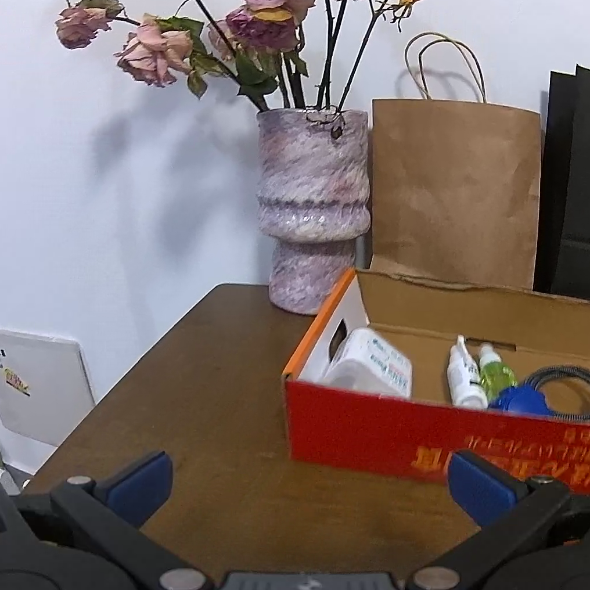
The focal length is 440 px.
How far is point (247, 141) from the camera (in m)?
0.553
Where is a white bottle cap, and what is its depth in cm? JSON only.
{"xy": [486, 356], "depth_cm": 39.1}
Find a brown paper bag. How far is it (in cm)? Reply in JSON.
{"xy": [453, 167], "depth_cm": 45.7}
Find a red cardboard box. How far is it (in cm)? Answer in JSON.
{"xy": [412, 437], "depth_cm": 26.8}
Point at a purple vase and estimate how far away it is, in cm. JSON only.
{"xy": [315, 154], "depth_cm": 42.3}
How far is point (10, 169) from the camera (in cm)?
64.0
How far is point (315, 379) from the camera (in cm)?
31.6
